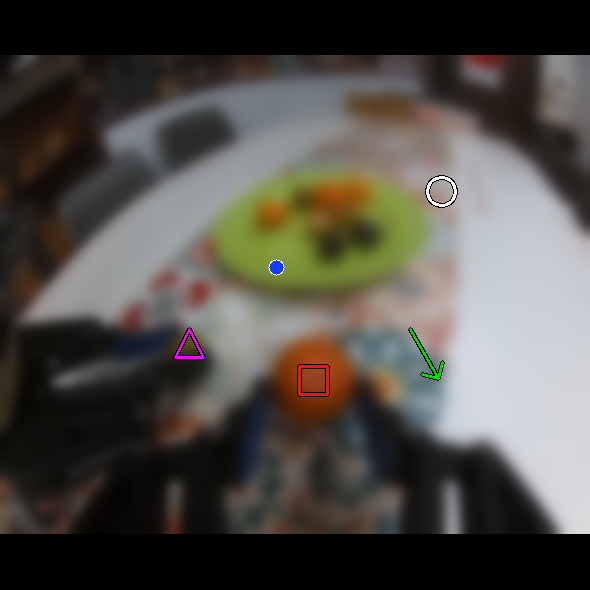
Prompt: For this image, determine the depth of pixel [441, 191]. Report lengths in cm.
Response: 31.2 cm

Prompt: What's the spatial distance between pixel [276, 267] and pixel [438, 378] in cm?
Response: 14.9 cm

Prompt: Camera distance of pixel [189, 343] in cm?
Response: 15.0 cm

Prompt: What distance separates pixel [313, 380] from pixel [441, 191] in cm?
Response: 34.6 cm

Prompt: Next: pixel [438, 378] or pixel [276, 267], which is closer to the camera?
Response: Pixel [438, 378]

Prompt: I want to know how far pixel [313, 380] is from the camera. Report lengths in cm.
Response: 10.5 cm

